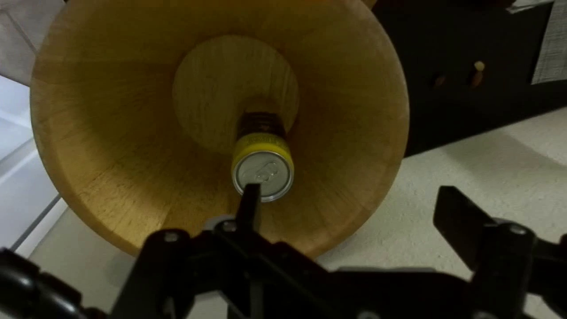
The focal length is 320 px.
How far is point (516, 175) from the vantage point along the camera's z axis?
402mm

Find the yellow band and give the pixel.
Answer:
(260,141)

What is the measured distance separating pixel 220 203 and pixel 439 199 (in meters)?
0.285

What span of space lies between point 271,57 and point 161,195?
0.200 metres

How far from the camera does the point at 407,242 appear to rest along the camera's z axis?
364mm

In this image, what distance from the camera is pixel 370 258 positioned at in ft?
1.182

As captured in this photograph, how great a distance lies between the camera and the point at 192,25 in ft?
1.049

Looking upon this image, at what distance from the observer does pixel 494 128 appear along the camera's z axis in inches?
18.73

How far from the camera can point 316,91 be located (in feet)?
1.237

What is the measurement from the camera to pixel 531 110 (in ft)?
1.529

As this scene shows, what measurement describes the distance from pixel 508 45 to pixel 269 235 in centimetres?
38.4

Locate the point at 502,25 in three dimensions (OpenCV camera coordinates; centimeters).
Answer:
(26.7, -16.7, 40.0)

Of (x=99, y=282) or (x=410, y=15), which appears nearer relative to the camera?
(x=410, y=15)

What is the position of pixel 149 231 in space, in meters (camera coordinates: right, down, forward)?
(-0.141, 0.073, 0.337)

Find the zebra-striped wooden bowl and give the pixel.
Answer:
(354,124)

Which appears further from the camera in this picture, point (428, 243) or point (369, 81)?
point (428, 243)

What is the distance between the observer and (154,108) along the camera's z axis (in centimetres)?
36.7

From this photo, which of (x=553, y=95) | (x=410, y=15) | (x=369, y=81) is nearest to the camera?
(x=369, y=81)

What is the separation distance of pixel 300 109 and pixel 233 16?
138 millimetres
